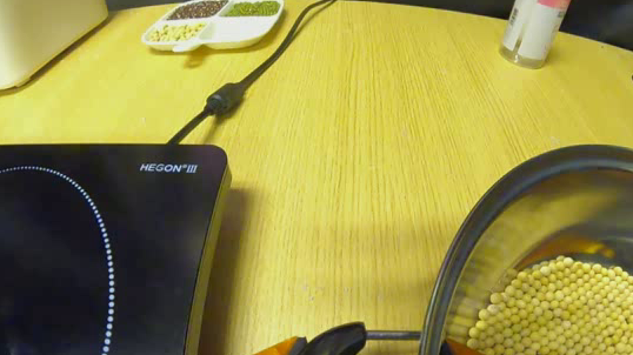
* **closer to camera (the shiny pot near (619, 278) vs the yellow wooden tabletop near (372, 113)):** the shiny pot
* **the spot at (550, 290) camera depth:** 17 cm
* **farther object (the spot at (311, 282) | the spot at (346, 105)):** the spot at (346, 105)
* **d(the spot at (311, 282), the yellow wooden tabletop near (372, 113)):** 17 cm
